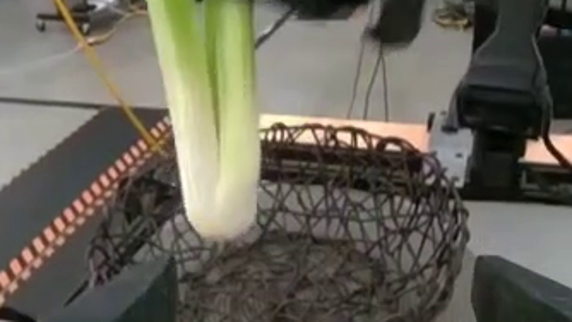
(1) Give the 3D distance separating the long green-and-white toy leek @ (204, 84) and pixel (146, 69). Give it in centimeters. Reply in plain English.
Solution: My estimate is 353.0 centimetres.
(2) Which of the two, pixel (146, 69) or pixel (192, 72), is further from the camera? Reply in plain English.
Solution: I'd go with pixel (146, 69).
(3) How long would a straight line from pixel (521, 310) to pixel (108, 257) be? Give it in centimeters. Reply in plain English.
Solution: Roughly 40.7 centimetres.
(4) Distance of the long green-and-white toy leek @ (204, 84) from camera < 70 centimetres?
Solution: yes
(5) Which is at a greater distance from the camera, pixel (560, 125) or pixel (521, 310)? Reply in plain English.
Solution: Pixel (560, 125), it's more distant.
